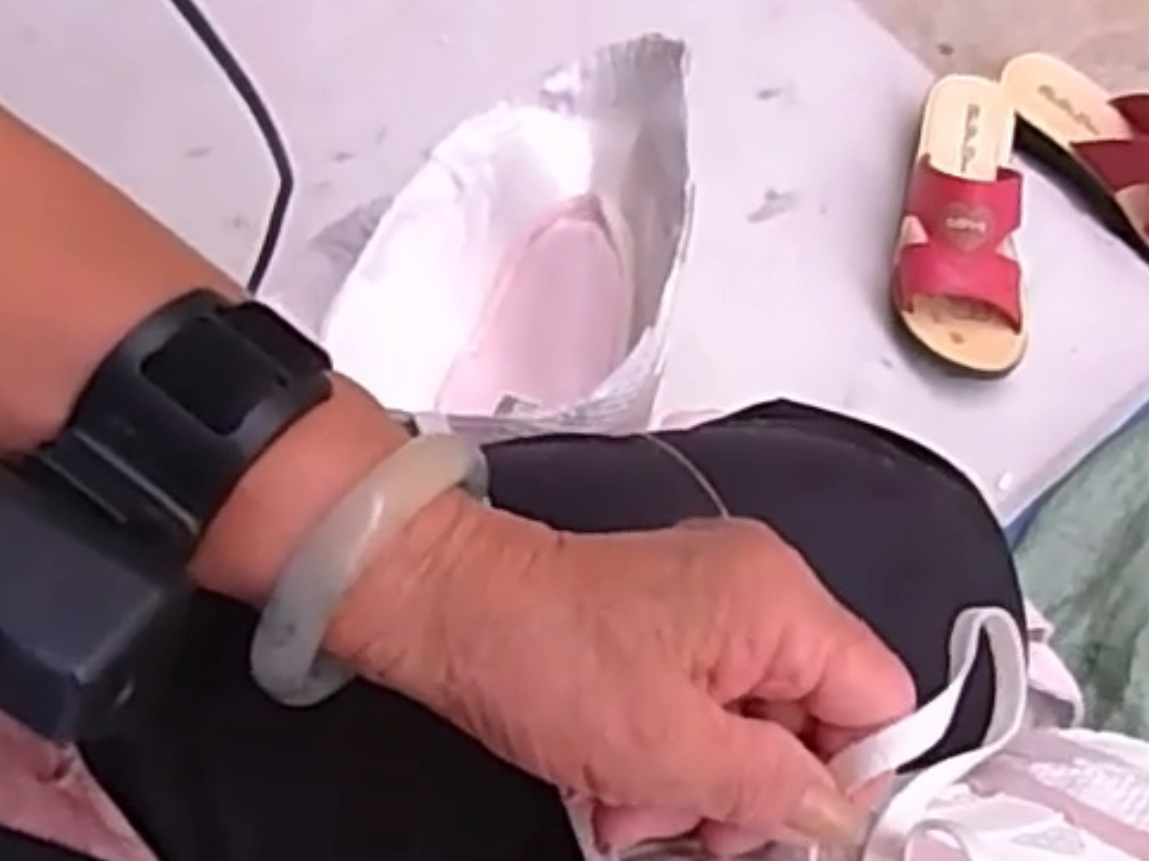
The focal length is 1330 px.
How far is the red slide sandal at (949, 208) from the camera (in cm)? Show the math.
Endpoints: (951, 75), (958, 370)
Real size: about 19.7 cm
Apparent size = sqrt((958 - 951)^2 + (370 - 75)^2) = 295 px
Distance from the camera = focal length * real size / apparent size = 1330 * 19.7 / 295 = 88.8 cm
